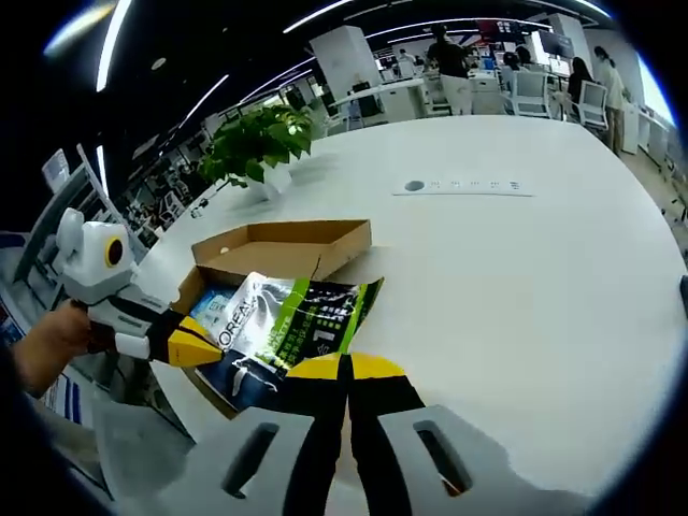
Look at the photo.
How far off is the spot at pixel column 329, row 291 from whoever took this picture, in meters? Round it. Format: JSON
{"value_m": 0.17}
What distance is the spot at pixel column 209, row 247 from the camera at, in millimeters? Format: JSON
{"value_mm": 397}
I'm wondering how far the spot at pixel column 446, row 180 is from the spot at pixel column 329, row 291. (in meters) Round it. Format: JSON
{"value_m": 0.38}
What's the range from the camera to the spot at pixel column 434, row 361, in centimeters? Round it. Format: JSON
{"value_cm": 20}
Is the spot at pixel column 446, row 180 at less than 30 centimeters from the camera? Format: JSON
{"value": false}
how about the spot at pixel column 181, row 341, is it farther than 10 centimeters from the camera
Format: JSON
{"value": true}
